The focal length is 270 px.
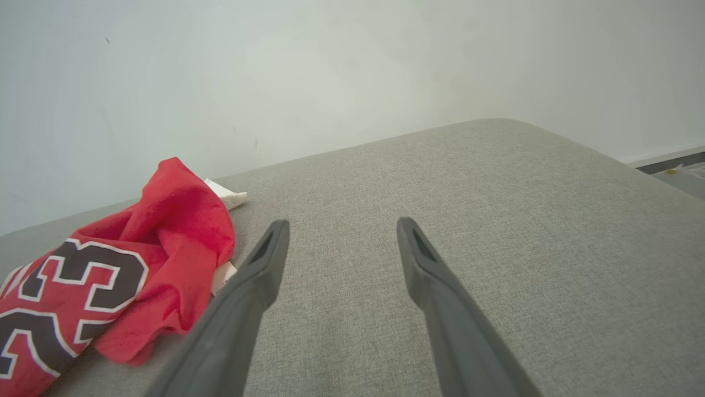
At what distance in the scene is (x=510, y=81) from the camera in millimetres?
562

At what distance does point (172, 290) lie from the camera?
0.183 meters

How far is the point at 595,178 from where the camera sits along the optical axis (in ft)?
0.849

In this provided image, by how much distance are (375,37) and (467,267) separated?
0.486 m

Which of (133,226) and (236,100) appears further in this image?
(236,100)

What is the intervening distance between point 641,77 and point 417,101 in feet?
1.742

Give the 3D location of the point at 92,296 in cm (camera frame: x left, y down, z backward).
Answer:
(17.3, 5.1, -17.2)

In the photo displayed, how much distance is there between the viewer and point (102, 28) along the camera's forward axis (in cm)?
44.8

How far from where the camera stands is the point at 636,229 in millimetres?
196

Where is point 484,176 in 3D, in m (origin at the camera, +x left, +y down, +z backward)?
(-0.141, -0.046, -0.287)

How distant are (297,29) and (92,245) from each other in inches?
18.85

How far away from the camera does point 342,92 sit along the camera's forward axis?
1.787 ft

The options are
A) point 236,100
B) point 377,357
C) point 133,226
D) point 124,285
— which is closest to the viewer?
point 377,357

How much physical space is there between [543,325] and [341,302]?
12.6 cm

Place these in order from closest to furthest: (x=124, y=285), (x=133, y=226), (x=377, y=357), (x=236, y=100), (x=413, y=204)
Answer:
1. (x=377, y=357)
2. (x=124, y=285)
3. (x=133, y=226)
4. (x=413, y=204)
5. (x=236, y=100)

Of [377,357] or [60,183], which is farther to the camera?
[60,183]

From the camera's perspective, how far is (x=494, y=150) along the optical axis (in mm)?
339

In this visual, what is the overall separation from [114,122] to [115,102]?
42 millimetres

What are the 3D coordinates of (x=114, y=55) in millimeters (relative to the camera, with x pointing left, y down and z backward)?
(438, -301, -472)

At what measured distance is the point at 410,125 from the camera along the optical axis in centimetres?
59.1

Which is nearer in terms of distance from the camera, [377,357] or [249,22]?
[377,357]

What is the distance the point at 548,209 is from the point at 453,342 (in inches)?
8.77

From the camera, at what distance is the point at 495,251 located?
202 mm
